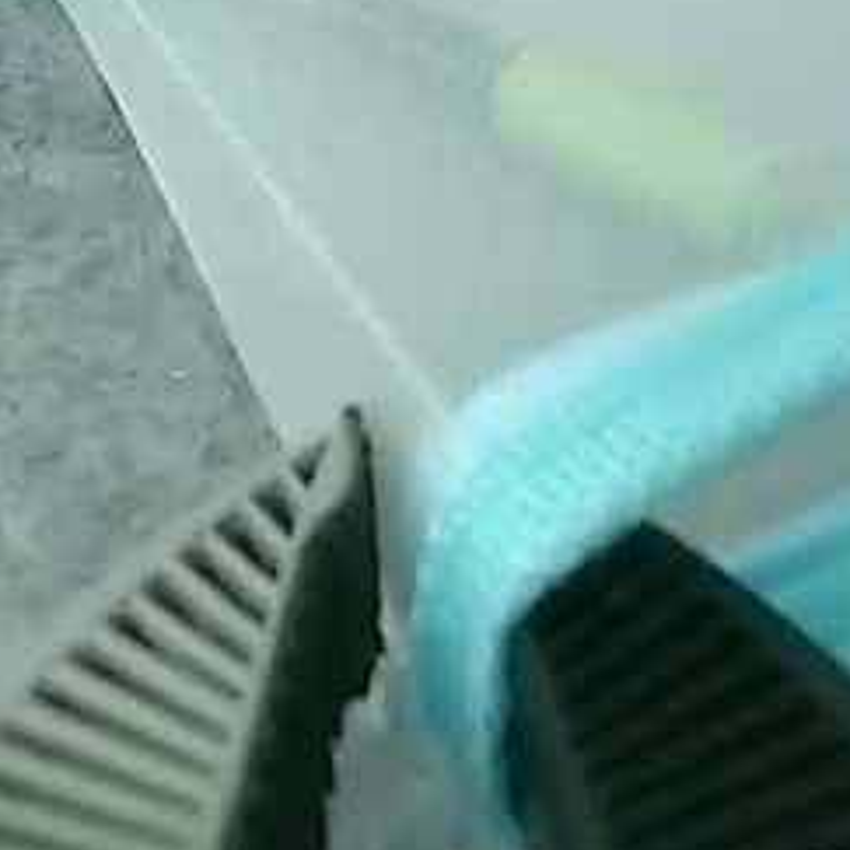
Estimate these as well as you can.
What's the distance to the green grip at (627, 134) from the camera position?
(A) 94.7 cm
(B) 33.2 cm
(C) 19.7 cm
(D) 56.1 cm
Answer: (C) 19.7 cm
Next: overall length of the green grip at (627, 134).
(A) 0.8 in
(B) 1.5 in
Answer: (B) 1.5 in
